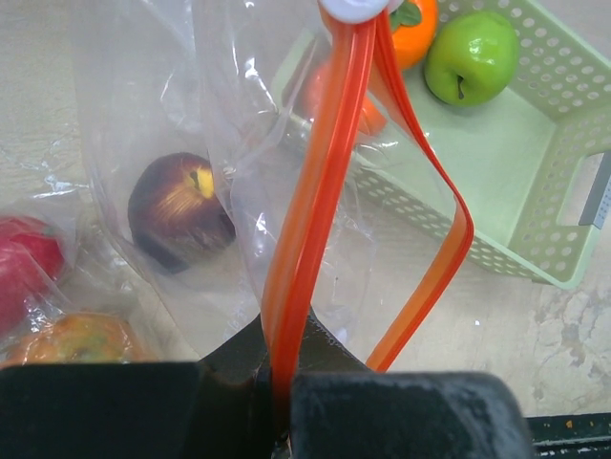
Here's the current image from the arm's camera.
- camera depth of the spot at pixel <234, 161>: 292 millimeters
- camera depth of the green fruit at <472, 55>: 311 millimeters
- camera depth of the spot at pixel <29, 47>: 286 millimeters
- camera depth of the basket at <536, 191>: 388 millimeters
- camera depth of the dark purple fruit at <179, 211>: 257 millimeters
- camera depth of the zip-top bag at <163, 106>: 308 millimeters
